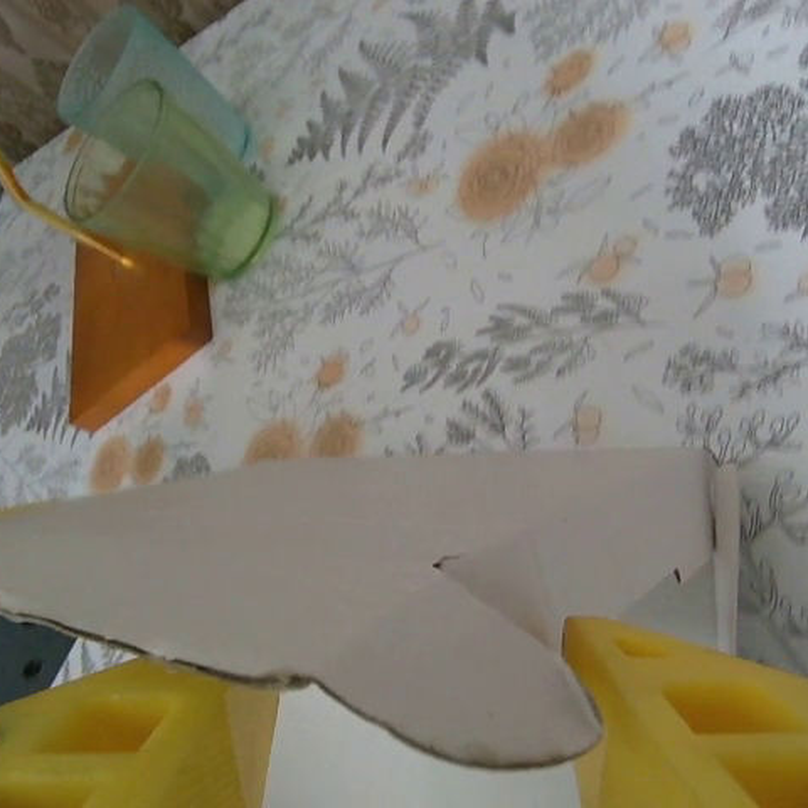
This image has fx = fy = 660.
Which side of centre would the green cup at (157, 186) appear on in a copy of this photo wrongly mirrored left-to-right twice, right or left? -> left
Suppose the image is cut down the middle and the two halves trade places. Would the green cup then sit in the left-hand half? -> no
